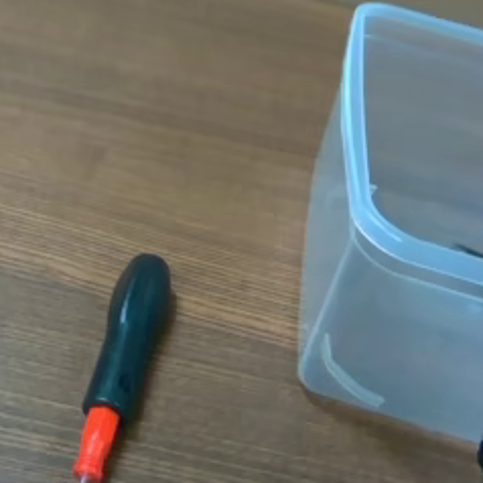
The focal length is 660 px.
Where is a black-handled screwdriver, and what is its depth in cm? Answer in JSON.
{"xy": [143, 291], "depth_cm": 26.9}
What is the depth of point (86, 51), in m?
0.436
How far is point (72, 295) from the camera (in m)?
0.281
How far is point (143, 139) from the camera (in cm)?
37.5
